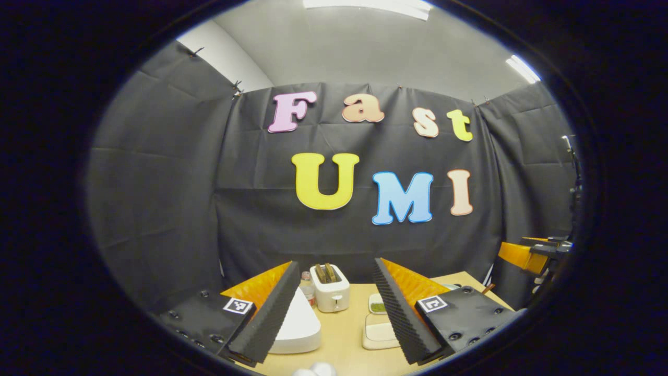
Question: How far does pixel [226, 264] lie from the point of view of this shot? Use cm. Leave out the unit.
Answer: 88.8

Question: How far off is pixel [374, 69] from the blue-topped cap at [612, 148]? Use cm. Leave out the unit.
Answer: can't see any blue-topped cap

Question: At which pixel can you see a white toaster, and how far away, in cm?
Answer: [330, 288], 54.8cm

